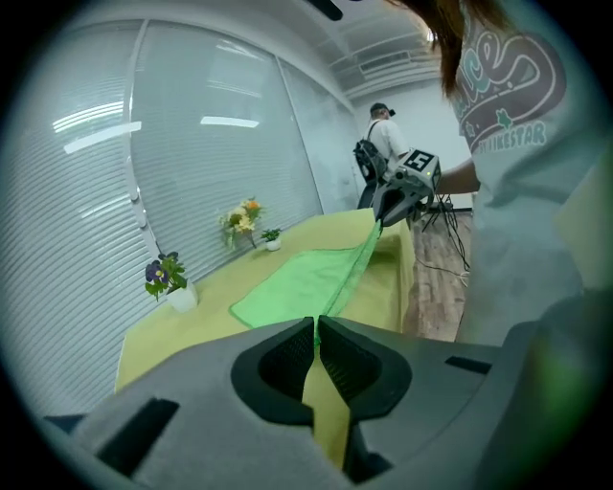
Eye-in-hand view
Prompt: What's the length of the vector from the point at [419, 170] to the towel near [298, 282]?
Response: 345 mm

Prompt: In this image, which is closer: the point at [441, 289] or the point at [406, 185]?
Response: The point at [406, 185]

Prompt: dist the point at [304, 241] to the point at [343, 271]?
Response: 285 mm

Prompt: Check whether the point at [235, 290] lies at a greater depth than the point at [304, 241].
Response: No

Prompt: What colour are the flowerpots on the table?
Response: White.

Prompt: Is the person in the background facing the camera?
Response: No, they're turned away.

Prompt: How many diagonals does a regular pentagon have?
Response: A regular pentagon has five diagonals.

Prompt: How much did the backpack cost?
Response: I can't tell the backpack's price from a photo.

